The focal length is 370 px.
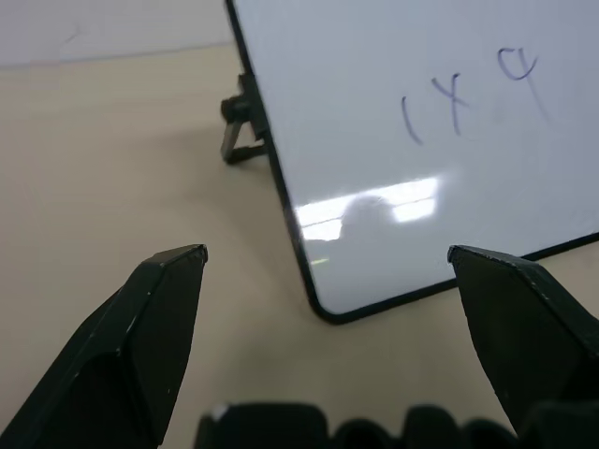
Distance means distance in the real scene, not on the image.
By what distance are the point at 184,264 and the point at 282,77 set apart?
137mm

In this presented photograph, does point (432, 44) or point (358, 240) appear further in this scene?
point (432, 44)

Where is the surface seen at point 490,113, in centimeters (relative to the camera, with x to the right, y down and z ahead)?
(11.1, -6.6, 21.2)

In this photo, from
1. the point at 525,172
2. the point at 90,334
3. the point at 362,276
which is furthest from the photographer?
the point at 525,172

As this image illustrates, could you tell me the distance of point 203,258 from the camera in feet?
0.341

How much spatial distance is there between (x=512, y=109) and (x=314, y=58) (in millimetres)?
121

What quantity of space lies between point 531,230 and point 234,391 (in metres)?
0.177

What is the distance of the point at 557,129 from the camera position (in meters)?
0.220

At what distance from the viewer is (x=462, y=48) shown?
217mm

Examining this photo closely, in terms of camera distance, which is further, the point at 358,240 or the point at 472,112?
the point at 472,112

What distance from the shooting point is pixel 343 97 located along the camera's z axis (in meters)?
0.196

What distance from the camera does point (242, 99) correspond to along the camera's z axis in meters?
0.182

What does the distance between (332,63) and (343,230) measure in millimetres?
92

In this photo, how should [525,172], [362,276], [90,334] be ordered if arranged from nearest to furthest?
1. [90,334]
2. [362,276]
3. [525,172]

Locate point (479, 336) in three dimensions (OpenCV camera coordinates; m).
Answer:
(0.043, 0.026, 0.088)

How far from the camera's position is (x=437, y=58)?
0.695 feet

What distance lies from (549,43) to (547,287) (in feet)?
0.770

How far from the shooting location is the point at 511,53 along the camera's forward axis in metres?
0.224

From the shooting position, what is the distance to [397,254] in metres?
0.185

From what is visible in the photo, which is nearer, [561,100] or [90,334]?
[90,334]

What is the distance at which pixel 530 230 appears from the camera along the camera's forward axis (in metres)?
0.203

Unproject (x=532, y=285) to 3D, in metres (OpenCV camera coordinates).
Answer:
(0.045, 0.011, 0.071)

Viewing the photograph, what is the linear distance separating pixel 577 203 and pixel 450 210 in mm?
85
